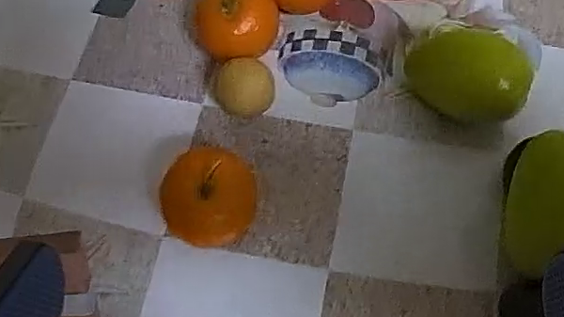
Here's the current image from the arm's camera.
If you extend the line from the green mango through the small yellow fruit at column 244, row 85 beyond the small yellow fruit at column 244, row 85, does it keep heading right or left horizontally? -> Left
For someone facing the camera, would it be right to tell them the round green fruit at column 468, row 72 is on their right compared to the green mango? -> Yes
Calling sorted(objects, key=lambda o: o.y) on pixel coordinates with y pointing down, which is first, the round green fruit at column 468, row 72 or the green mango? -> The round green fruit
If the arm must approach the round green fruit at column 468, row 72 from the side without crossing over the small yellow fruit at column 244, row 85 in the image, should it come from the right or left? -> Right
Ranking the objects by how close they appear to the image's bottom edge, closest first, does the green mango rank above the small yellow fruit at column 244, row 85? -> Yes
